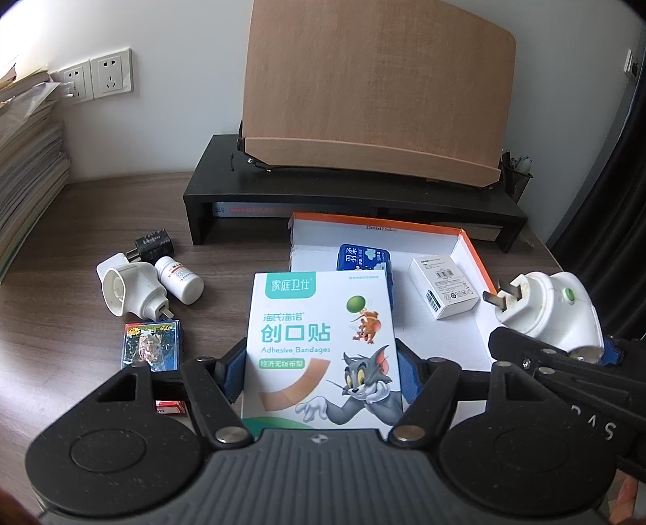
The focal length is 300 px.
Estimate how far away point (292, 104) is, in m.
0.33
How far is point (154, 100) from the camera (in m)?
0.39
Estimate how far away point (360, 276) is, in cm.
14.9
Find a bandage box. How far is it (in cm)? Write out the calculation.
Position in the image: (323, 347)
Opposite edges: (246, 350), (397, 354)
Size in the image = √((397 - 246)² + (354 - 350)²) = 151 px
Actual size ≈ 6.6 cm
Depth = focal length · actual size / size in the image = 300 · 6.6 / 151 = 13.1 cm
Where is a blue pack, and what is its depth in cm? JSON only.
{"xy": [365, 259], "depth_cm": 32.7}
